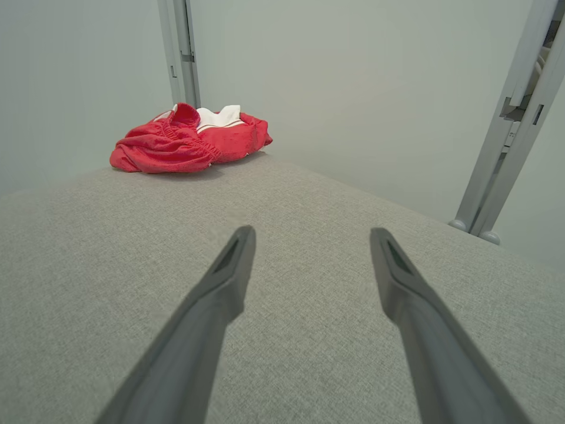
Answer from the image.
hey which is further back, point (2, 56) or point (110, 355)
Point (2, 56)
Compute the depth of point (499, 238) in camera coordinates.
~58.1 centimetres
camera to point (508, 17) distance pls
~44.6 centimetres
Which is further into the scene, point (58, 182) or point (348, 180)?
Point (348, 180)
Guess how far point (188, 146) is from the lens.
~43.4 centimetres
